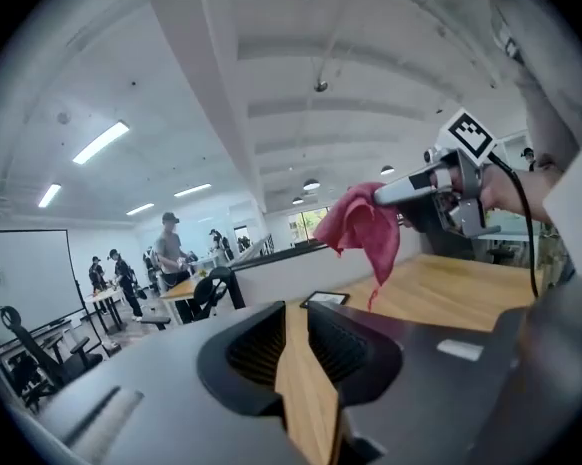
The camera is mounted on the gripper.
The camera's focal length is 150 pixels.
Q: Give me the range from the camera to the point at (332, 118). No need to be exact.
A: about 348 cm
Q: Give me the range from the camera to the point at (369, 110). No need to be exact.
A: about 321 cm
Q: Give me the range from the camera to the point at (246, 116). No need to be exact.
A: about 286 cm
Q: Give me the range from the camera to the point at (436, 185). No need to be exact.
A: about 14 cm
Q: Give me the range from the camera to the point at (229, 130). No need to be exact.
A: about 125 cm
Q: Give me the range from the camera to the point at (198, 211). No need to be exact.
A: about 517 cm
